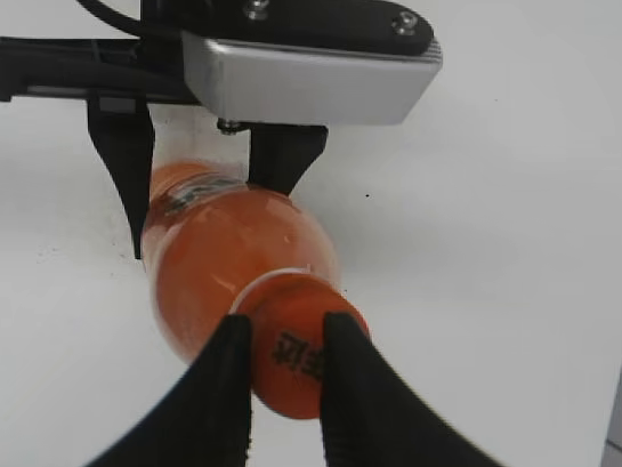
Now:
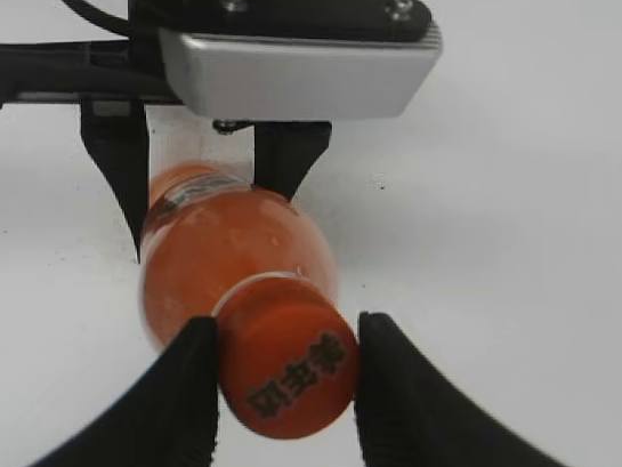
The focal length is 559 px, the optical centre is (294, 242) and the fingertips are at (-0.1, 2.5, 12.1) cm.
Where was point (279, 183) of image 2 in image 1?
[276, 183]
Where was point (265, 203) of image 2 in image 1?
[270, 203]
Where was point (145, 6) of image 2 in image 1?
[173, 10]
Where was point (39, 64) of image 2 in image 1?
[49, 59]
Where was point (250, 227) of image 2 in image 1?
[260, 226]
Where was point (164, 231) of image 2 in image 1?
[177, 228]
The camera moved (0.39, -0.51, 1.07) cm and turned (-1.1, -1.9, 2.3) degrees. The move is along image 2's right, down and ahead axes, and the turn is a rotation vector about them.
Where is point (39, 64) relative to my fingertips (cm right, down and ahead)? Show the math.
In image 1: (49, 59)
Lens distortion: small
Corrected for the turn = (49, 59) rotated by (1.1, 1.9, -2.3) degrees = (62, 59)
Parallax in x = 62 - 39 = 23 px
Pixels from centre = 62 - 294 = -232 px
Depth = (focal length · move right - pixels from centre · move ahead) / parallax = (559 · 0.39 - (-232) · 1.07) / 23 = (218.01 - (-248.24)) / 23 = 466.25 / 23 = 20.3 cm
Right of the camera = (x - centre x) · depth / focal length = (39 - 294) · 20.3 / 559 = -9.3 cm
Down from the camera = (y - centre y) · depth / focal length = (64 - 242) · 20.3 / 559 = -6.5 cm
From the fingertips = (right, down, depth) - fingertips = (-9.3, -6.5, 20.3) - (-0.1, 2.5, 12.1) = (-9.2, -9.0, 8.2) cm
Would the fingertips close on that exact spot? no
